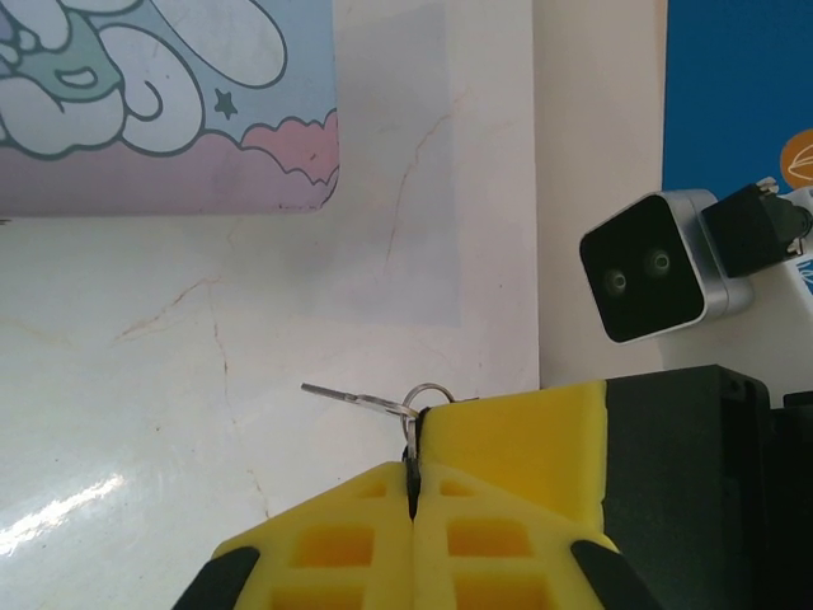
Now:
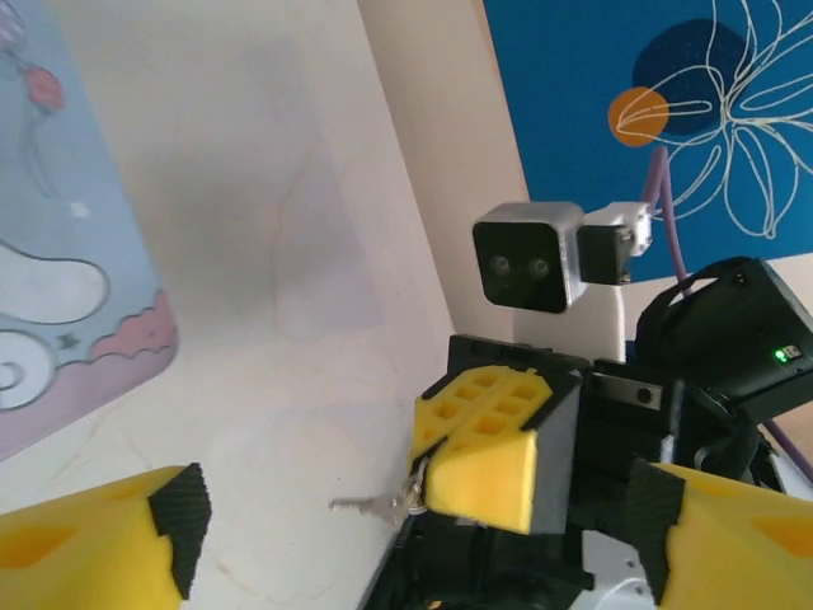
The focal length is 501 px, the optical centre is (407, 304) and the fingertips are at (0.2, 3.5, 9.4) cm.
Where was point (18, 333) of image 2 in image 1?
[174, 54]
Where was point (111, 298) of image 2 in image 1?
[282, 82]
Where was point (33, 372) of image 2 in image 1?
[176, 118]
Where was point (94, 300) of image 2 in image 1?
[267, 73]
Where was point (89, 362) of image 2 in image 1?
[239, 147]
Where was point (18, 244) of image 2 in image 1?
out of view
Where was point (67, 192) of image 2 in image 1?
out of view
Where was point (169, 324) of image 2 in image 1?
[334, 157]
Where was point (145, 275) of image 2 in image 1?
[324, 82]
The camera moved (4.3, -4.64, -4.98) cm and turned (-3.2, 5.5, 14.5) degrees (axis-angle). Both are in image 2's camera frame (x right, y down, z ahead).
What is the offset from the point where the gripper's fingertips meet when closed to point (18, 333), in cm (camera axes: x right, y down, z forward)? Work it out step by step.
Match in image 1: (174, 54)
Lens distortion: small
With the camera's turn undone = (174, 54) rotated by (3.2, -5.5, -14.5) degrees = (40, 82)
Shift in y = 82 − 333 = -251 px
Pixels from centre = 82 − 304 = -222 px
Depth = (focal length × move down − pixels from centre × move ahead) / shift = (501 × (-4.64) − (-222) × (-4.98)) / (-251) = (-2324.64 − 1105.56) / (-251) = -3430.2 / (-251) = 13.7 cm
Right of the camera ≈ -10.8 cm
Down from the camera ≈ 0.8 cm
From the fingertips = (right, down, depth) − fingertips = (-10.8, 0.8, 13.7) − (0.2, 3.5, 9.4) = (-11.0, -2.7, 4.3) cm
Would closing now pinch that exact spot? no
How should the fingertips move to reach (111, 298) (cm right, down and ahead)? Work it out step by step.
Match in image 1: (282, 82)
Lens distortion: small
With the camera's turn undone = (282, 82) rotated by (3.2, -5.5, -14.5) degrees = (167, 87)
Shift in y = 87 − 298 = -211 px
Pixels from centre = 87 − 304 = -217 px
Depth = (focal length × move down − pixels from centre × move ahead) / shift = (501 × (-4.64) − (-217) × (-4.98)) / (-211) = (-2324.64 − 1080.66) / (-211) = -3405.3 / (-211) = 16.1 cm
Right of the camera = (x − centre x) × depth / focal length = (111 − 407) × 16.1 / 501 = -9.5 cm
Down from the camera = (y − centre y) × depth / focal length = (298 − 304) × 16.1 / 501 = -0.2 cm
From the fingertips = (right, down, depth) − fingertips = (-9.5, -0.2, 16.1) − (0.2, 3.5, 9.4) = (-9.7, -3.7, 6.7) cm
Would closing now pinch that exact spot? no
